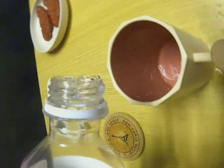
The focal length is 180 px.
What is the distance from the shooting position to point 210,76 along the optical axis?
20.0 centimetres

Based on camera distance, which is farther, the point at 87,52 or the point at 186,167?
the point at 87,52

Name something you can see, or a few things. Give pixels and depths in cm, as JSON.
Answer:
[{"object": "cup", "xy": [157, 61], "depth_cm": 24.2}, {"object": "small dish", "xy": [49, 20], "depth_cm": 44.4}, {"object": "round coaster", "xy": [124, 136], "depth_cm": 31.7}]

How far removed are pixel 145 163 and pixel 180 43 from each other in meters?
0.247

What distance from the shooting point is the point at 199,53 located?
142mm

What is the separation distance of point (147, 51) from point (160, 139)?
5.95 inches

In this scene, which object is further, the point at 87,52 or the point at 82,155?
the point at 87,52

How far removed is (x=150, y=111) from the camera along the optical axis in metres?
0.277

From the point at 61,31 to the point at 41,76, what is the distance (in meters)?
0.231

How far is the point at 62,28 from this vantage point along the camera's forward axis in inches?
15.62

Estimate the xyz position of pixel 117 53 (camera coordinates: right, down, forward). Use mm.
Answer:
(6, -37, 190)

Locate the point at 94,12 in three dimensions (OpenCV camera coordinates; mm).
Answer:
(-28, -164, 340)

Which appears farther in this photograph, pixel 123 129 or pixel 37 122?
pixel 37 122

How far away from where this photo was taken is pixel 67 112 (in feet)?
0.278

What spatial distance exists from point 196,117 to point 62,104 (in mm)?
197

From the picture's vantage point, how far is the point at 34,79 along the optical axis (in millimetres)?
676

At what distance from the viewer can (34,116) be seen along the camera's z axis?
0.632 m

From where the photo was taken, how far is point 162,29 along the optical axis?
0.188 metres
